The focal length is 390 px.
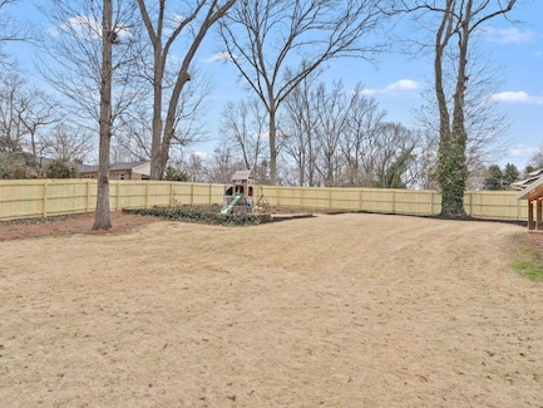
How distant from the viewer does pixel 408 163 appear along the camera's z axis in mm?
35051

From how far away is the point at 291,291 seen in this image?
5.47 meters

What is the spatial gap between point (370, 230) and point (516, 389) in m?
9.73

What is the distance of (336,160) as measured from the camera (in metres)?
37.8

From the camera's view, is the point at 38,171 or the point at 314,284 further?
the point at 38,171

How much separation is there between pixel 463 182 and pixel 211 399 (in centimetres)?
1969

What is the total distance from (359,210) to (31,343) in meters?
20.0

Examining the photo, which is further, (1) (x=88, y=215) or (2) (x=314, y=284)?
(1) (x=88, y=215)

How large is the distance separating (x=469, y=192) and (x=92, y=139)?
2934 cm

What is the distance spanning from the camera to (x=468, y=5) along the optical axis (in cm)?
1941

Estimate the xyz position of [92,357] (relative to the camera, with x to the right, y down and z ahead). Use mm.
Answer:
(-1488, 1269, 3020)

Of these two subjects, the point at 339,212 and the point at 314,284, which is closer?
the point at 314,284

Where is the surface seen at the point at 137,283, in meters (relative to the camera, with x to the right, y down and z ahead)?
(-1.98, 1.17, 5.48)

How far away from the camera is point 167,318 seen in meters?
4.10

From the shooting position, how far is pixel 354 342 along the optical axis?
12.1 ft

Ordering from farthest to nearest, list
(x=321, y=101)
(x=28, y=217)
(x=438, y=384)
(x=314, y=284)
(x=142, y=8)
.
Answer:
(x=321, y=101) > (x=142, y=8) > (x=28, y=217) > (x=314, y=284) > (x=438, y=384)

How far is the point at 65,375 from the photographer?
2.69m

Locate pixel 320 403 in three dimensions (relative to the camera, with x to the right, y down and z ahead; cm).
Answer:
(32, 133, 254)

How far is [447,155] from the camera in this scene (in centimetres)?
1962

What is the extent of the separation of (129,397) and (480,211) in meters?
21.1

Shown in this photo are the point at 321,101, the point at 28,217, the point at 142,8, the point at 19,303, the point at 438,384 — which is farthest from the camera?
the point at 321,101

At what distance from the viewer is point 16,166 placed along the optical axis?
16.2 m

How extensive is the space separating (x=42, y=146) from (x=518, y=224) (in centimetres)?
3217
